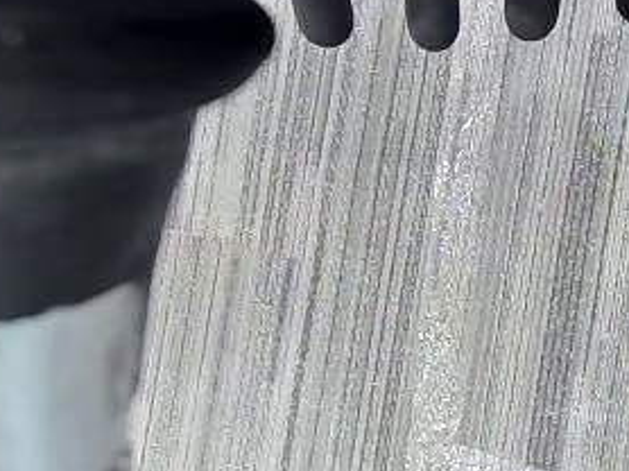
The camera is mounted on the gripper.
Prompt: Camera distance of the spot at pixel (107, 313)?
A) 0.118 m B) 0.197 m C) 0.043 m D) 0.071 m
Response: D

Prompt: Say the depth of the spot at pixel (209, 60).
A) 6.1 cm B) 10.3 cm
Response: A

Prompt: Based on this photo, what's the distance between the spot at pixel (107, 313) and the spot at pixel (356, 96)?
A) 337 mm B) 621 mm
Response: B

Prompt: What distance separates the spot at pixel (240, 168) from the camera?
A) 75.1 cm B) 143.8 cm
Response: A

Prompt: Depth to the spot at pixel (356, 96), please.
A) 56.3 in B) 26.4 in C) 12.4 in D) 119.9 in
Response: B

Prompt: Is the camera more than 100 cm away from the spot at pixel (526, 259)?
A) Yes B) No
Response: B

